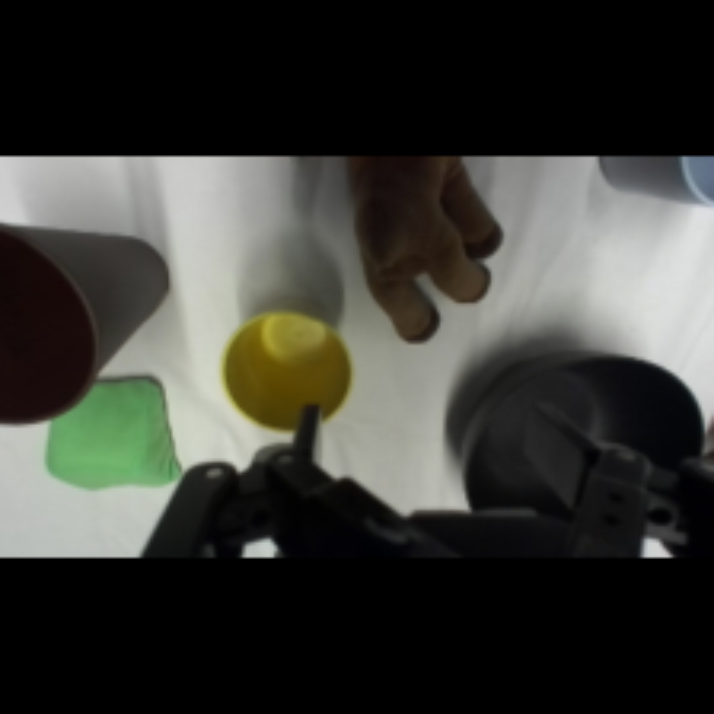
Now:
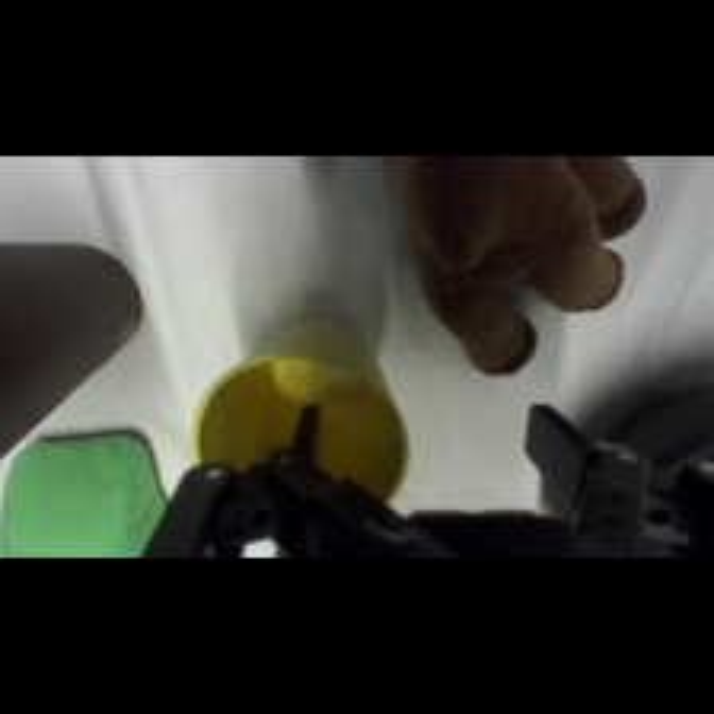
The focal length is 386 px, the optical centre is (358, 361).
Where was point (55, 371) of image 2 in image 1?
[134, 317]
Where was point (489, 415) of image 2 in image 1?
[411, 373]
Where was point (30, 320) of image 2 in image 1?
[125, 283]
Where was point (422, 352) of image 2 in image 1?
[366, 326]
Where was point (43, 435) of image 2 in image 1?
hidden
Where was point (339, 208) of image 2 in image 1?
[314, 225]
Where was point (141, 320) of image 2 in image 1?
[168, 293]
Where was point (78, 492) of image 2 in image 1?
[110, 418]
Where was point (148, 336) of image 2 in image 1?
[170, 305]
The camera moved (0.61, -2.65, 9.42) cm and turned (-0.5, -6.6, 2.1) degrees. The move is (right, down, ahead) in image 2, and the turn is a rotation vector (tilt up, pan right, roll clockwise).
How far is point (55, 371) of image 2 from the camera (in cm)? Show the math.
Same point in image 1: (134, 317)
Lens distortion: small
Corrected for the turn = (134, 317) rotated by (0.5, 6.6, -2.1) degrees = (188, 323)
Shift in x = 188 - 55 = 133 px
Pixels from centre = 188 - 358 = -170 px
Depth = (focal length · move right - pixels from centre · move ahead) / shift = (386 · 0.61 - (-170) · 9.42) / 133 = (235.46 - (-1601.4)) / 133 = 1836.86 / 133 = 13.8 cm
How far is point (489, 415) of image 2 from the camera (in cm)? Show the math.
Same point in image 1: (411, 373)
Lens distortion: small
Corrected for the turn = (411, 373) rotated by (0.5, 6.6, -2.1) degrees = (458, 367)
Shift in y = 367 - 415 = -48 px
Pixels from centre = 367 - 361 = 6 px
Depth = (focal length · move down - pixels from centre · move ahead) / shift = (386 · (-2.65) - 6 · 9.42) / (-48) = (-1022.9 - 56.52) / (-48) = -1079.42 / (-48) = 22.5 cm
